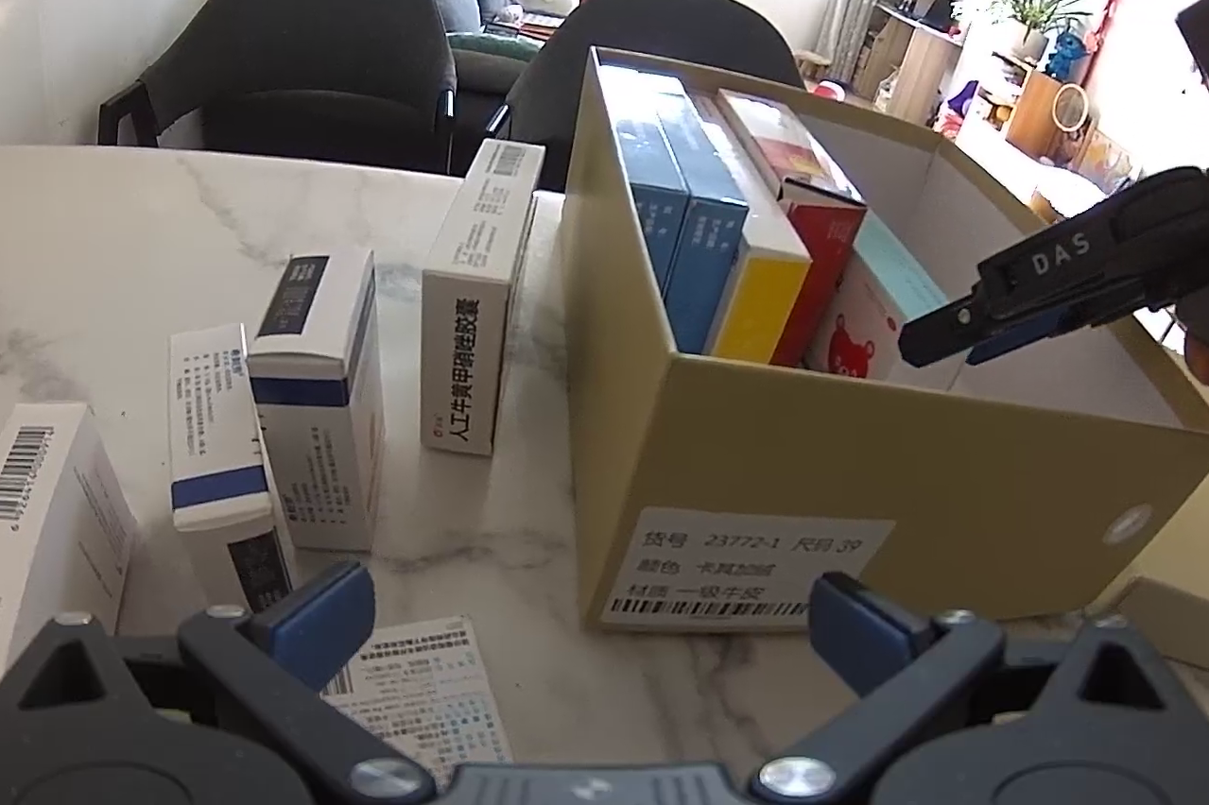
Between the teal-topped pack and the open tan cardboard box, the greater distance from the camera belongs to the teal-topped pack.
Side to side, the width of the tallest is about 0.030m.
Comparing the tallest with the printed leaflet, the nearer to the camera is the printed leaflet.
